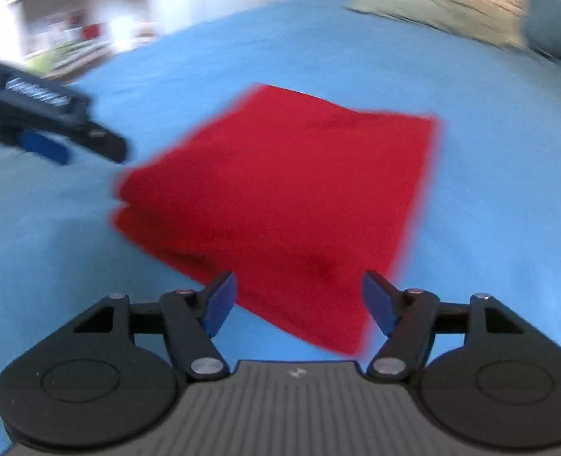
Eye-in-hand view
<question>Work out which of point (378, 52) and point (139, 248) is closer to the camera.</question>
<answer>Point (139, 248)</answer>
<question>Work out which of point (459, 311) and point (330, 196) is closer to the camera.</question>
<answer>Point (459, 311)</answer>
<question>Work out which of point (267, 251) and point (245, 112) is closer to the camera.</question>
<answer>Point (267, 251)</answer>
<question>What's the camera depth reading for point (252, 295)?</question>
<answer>19.1 centimeters</answer>
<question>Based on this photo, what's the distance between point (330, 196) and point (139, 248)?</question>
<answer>15.9 centimeters</answer>
